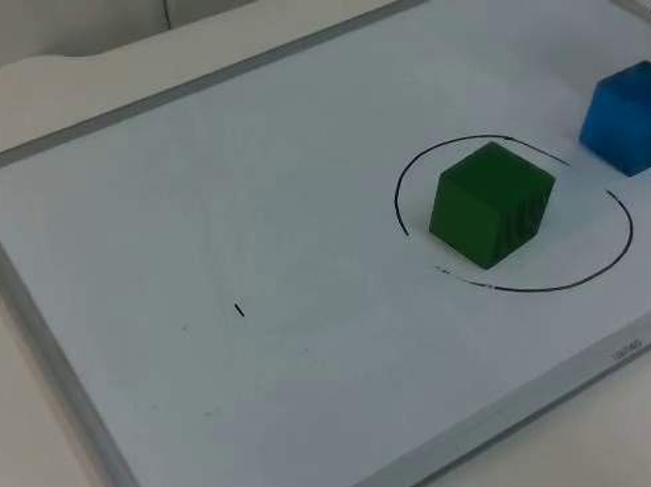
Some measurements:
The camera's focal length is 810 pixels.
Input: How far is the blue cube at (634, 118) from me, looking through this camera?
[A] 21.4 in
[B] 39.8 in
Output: A
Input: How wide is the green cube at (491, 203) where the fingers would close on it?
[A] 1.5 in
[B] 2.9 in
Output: B
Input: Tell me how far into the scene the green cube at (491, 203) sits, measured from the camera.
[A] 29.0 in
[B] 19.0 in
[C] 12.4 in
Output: B
